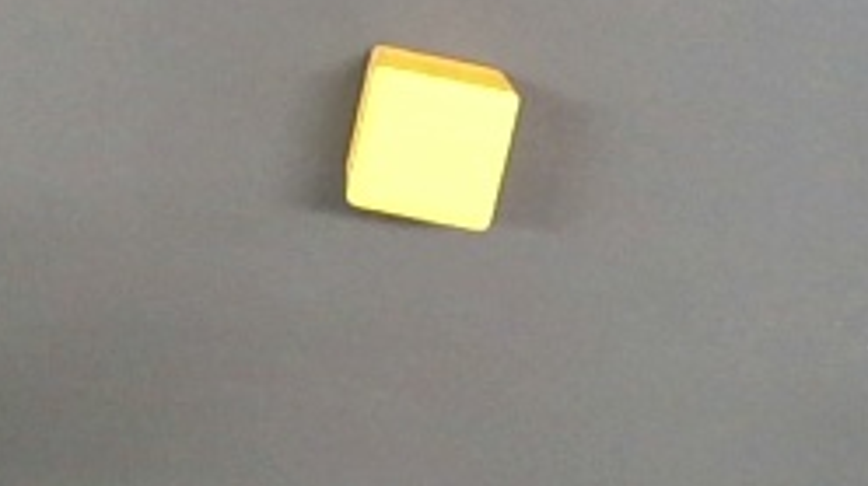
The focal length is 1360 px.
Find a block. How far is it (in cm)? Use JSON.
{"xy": [432, 138], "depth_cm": 46.1}
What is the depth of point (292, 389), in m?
0.536
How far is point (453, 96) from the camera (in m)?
0.458
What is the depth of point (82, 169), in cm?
51.9
